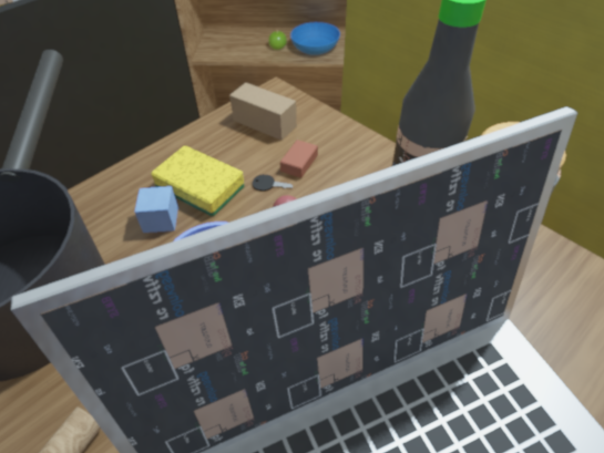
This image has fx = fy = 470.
The real-world distance between the pot at (0, 251) and the spot at (146, 201) is approximately 164 millimetres.
The cube at (156, 209) sits 476 millimetres from the camera.
Checking the bottle at (442, 81) against the pot at (0, 251), the farther from the camera turns out to be the pot.
The key at (267, 183) lies at a distance from the spot at (167, 124) of about 495 millimetres.
The direct distance between the cube at (156, 209) and the bottle at (442, 81) works out to 295 millimetres.
Between the key at (267, 183) and the spot at (454, 132), the nearer to the camera turns out to be the spot at (454, 132).
